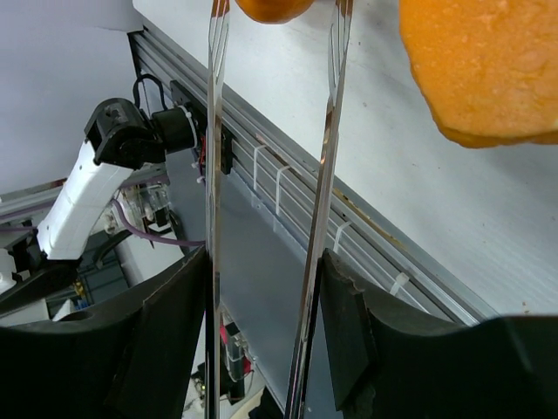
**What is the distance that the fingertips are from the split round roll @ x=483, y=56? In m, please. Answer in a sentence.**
The distance separating the split round roll @ x=483, y=56 from the fingertips is 0.103 m.

